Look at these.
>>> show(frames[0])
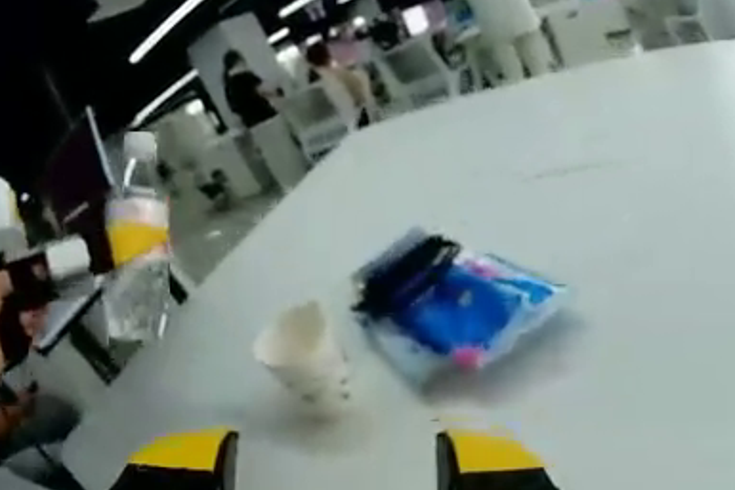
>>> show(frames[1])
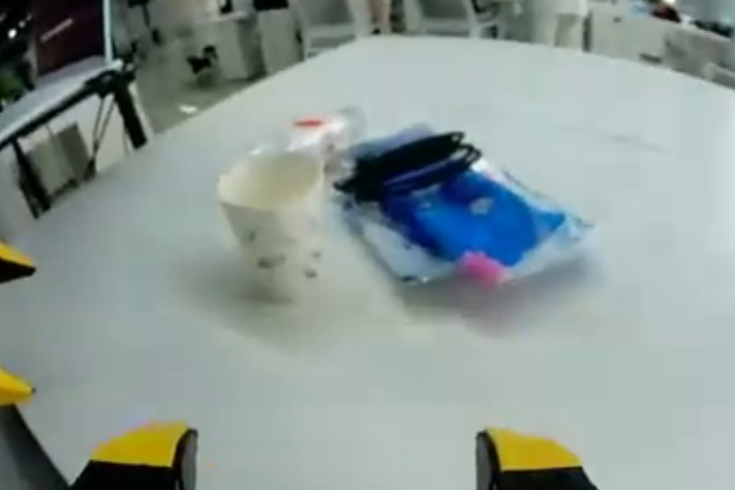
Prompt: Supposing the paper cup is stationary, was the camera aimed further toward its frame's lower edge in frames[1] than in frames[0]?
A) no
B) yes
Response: B)

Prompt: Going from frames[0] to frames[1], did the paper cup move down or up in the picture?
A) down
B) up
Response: B)

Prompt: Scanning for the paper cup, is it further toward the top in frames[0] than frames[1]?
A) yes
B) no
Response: B)

